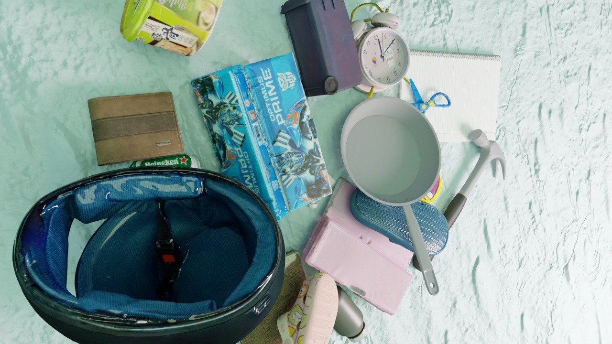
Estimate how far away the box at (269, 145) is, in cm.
68.1
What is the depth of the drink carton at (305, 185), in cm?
76.6
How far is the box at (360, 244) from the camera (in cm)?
81.3
